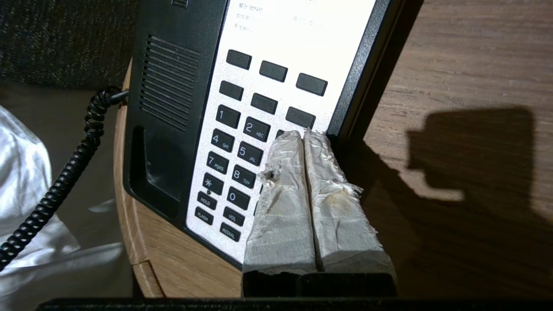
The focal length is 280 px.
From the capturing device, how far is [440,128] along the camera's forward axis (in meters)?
0.133

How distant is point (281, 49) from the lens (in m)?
0.128

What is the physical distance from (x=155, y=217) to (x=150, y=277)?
2.22 inches

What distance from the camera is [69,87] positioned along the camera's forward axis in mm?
442

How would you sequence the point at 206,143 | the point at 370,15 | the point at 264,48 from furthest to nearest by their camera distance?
the point at 206,143, the point at 264,48, the point at 370,15

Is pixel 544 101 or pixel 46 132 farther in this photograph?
pixel 46 132

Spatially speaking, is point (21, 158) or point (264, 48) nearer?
point (264, 48)

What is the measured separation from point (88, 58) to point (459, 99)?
523mm

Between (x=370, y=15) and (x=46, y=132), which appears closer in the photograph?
(x=370, y=15)

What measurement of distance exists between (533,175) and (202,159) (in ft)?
0.533

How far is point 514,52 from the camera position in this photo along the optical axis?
0.116 meters

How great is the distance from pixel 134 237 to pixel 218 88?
0.562 ft

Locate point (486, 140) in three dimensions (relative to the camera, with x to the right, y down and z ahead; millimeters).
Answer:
(97, -8, 125)

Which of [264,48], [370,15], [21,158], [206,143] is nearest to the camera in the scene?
[370,15]

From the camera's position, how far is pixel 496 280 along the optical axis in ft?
0.433

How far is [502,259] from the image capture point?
0.424 feet

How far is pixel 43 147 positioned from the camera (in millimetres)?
421

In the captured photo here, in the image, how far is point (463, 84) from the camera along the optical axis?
12.6cm

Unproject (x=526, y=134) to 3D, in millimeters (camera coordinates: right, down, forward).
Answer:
(109, -11, 118)

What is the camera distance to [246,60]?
0.138 m

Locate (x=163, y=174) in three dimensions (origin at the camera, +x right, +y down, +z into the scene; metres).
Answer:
(-0.077, 0.011, 0.189)

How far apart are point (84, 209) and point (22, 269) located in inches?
4.90

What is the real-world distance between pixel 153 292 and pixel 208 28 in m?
0.220
